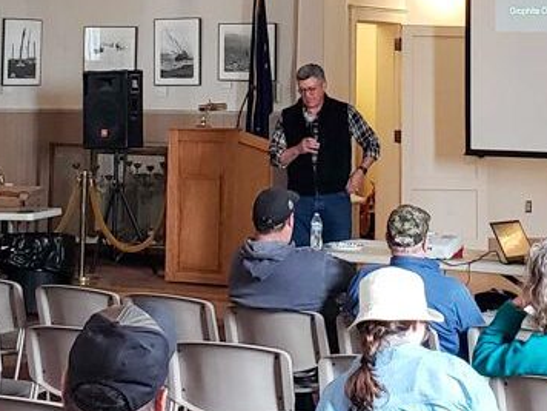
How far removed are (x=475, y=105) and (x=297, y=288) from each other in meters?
5.14

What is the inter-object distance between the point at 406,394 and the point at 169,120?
9.42 meters

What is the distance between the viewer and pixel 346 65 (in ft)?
40.1

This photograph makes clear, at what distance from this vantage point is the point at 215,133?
1098 cm

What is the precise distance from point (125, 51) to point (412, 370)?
32.0 ft

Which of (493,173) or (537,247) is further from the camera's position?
(493,173)

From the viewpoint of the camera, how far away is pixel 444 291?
540cm

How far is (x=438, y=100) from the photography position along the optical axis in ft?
40.8

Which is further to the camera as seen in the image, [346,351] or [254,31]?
[254,31]

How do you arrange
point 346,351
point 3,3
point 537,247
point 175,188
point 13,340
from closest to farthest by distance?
point 537,247 < point 346,351 < point 13,340 < point 175,188 < point 3,3

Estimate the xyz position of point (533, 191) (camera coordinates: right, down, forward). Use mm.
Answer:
(2299, -122, 12724)

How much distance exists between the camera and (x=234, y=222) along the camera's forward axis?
11.0 meters

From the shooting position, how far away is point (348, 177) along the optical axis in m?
9.27

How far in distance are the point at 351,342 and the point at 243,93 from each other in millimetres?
7243

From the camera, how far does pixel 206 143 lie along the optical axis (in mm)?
10980

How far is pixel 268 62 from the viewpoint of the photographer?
12.3 m

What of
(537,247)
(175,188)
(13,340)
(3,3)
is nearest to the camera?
(537,247)

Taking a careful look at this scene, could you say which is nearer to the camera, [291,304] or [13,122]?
[291,304]

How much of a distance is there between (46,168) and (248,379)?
8.58m

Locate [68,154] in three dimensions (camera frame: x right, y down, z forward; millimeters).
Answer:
(-1912, -473, 13279)

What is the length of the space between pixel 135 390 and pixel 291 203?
3.69 meters

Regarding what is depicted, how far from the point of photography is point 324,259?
6074 millimetres

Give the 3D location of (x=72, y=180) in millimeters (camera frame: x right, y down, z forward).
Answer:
(-1861, -228, 13218)
